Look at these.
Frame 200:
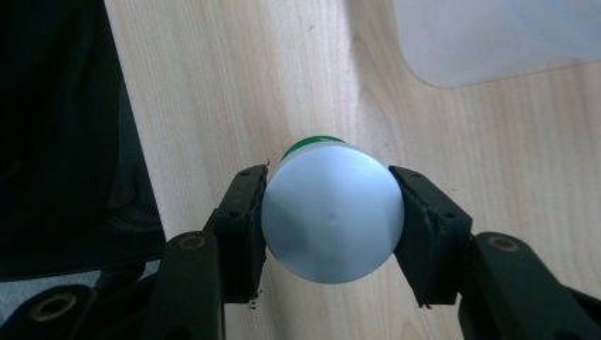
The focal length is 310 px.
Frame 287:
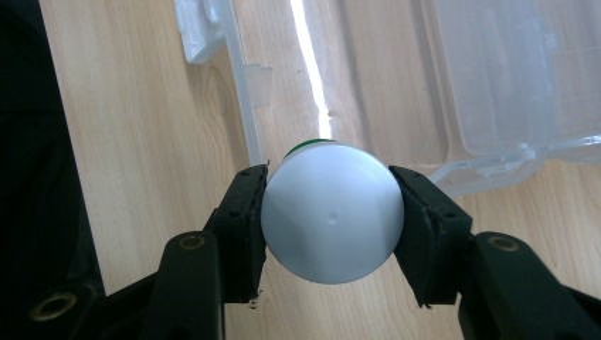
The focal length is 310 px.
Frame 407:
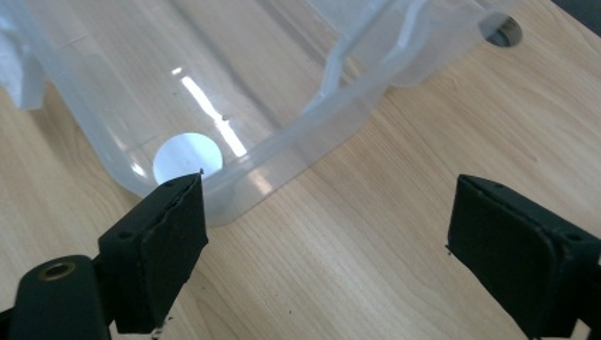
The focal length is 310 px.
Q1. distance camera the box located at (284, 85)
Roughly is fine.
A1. Close to 11 in.

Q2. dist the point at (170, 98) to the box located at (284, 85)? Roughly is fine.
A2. 4 in

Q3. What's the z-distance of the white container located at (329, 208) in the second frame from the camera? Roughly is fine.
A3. Close to 3 in.

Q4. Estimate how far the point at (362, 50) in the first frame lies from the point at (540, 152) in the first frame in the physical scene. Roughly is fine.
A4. roughly 5 in

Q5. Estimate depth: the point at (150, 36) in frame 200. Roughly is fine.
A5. Its depth is about 7 in.

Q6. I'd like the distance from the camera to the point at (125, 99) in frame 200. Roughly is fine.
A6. 10 in, roughly.

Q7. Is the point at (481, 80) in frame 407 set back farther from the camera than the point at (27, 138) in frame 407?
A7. Yep.

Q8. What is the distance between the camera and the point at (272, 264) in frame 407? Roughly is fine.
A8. The depth is 8 in.

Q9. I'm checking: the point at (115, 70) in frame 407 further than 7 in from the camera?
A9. Yep.

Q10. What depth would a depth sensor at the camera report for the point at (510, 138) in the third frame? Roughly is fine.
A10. Around 11 in.

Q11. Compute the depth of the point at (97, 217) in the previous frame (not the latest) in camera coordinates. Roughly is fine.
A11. 10 in from the camera.

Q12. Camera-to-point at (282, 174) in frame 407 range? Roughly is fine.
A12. It's about 9 in away.

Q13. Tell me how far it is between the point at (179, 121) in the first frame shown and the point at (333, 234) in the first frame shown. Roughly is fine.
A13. Close to 5 in.

